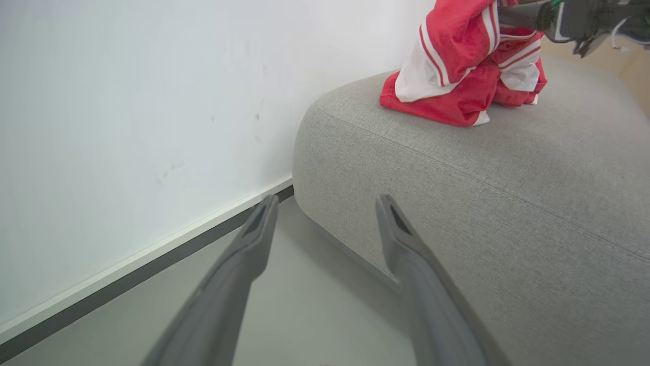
(1) What's the additional depth of the white wall at <127, 101> compared with the grey seat at <483, 193>?
1. 11 centimeters
2. 46 centimeters
3. 23 centimeters
4. 6 centimeters
Solution: 4.
(2) What's the additional depth of the surface at <115, 208> compared with the surface at <453, 28>?
1. 8 centimeters
2. 5 centimeters
3. 12 centimeters
4. 3 centimeters
Solution: 3.
(3) What's the additional depth of the surface at <146, 346> compared with the clothing at <457, 76>?
1. 11 centimeters
2. 19 centimeters
Solution: 1.
(4) What's the additional depth of the surface at <73, 227> compared with the surface at <449, 32>?
1. 27 centimeters
2. 5 centimeters
3. 9 centimeters
4. 15 centimeters
Solution: 3.
(5) The surface at <216, 41> is how far from the camera?
1. 23 centimeters
2. 38 centimeters
Solution: 2.
(6) Let me check the distance from the white wall at <127, 101> to the grey seat at <483, 193>.
1. 24 centimeters
2. 48 centimeters
3. 195 centimeters
4. 97 centimeters
Solution: 2.
